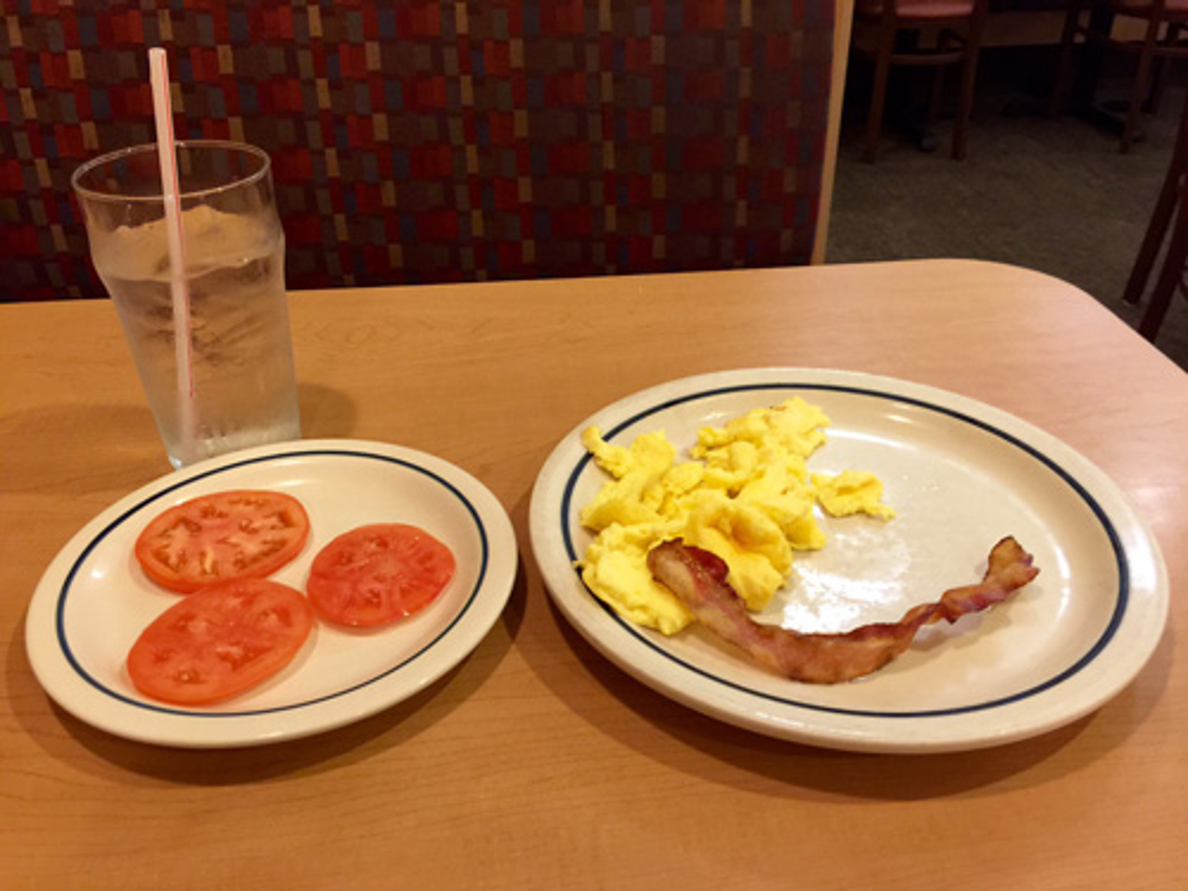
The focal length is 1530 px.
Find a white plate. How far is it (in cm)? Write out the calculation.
Position in the image: (896, 569)
Opposite edges: (531, 516), (1163, 607)
Span in pixels = √((1163 − 531)² + (607 − 516)²) = 639 px
True span ≈ 27.5 cm
Distance = focal length × true span / span in pixels = 1530 × 27.5 / 639 = 65.8 cm
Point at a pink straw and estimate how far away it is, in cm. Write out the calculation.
Position in the image: (174, 253)
Opposite edges: (155, 48), (188, 462)
Span in pixels = √((188 − 155)² + (462 − 48)²) = 415 px
True span ≈ 17.8 cm
Distance = focal length × true span / span in pixels = 1530 × 17.8 / 415 = 65.6 cm
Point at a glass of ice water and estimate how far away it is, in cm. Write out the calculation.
Position in the image: (215, 291)
Opposite edges: (155, 146), (243, 447)
Span in pixels = √((243 − 155)² + (447 − 146)²) = 314 px
True span ≈ 15.0 cm
Distance = focal length × true span / span in pixels = 1530 × 15.0 / 314 = 73.1 cm
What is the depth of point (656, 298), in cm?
93.2
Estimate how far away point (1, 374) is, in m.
0.843
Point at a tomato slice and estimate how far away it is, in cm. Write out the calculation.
Position in the image: (219, 642)
Opposite edges: (131, 678), (310, 607)
Span in pixels = √((310 − 131)² + (678 − 607)²) = 193 px
True span ≈ 7.8 cm
Distance = focal length × true span / span in pixels = 1530 × 7.8 / 193 = 61.8 cm
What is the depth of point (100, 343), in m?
0.880
